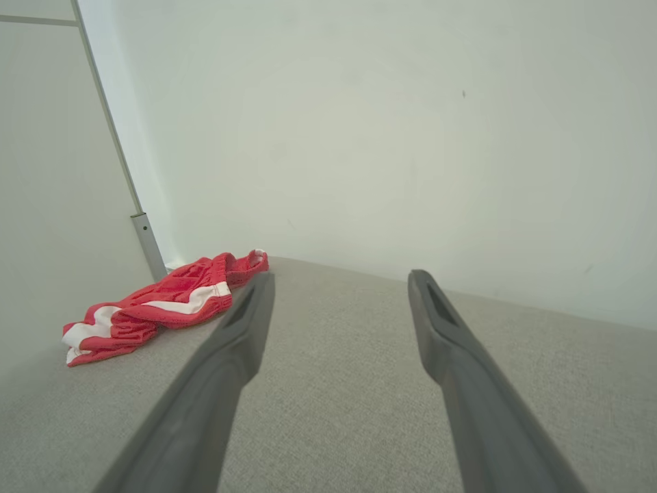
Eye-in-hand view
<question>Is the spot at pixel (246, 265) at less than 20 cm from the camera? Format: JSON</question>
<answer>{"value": false}</answer>
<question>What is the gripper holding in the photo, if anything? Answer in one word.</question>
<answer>Nothing</answer>
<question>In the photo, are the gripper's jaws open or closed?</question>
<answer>They are open</answer>
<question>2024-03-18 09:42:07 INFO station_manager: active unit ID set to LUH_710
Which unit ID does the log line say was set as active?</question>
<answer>The active unit ID was set to LUH_710.</answer>
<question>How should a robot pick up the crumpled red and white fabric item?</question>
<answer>Pinch a raised fold gently</answer>
